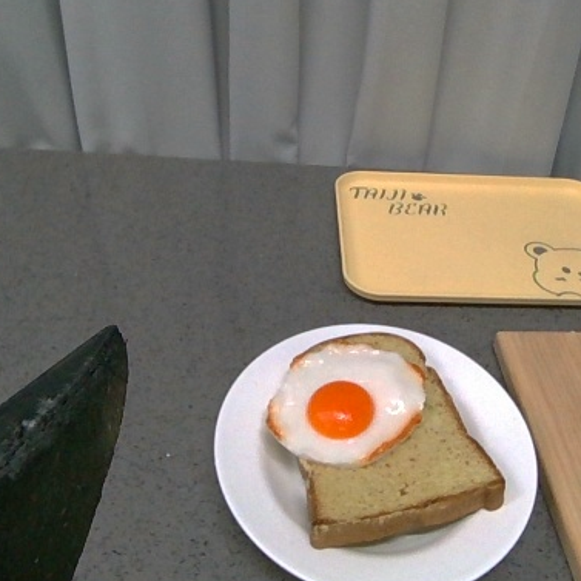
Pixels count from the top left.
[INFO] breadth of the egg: 9 cm
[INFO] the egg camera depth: 37 cm
